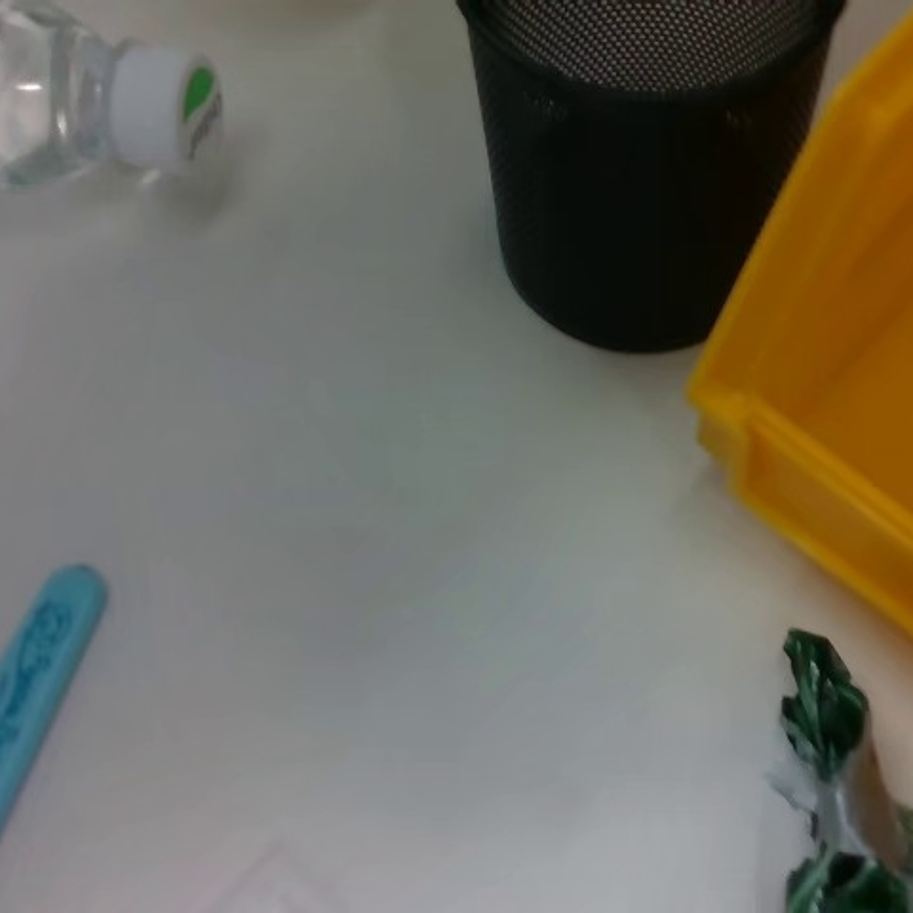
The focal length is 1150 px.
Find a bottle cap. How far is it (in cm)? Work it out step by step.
Position in the image: (166, 96)
Opposite edges: (158, 167), (174, 50)
Apparent span = √((174 - 158)² + (167 - 50)²) = 118 px
True span ≈ 2.9 cm
Depth = focal length × true span / apparent span = 1150 × 2.9 / 118 = 28.3 cm
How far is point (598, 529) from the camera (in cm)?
29.2
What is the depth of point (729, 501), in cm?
29.5
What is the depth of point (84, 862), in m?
0.26
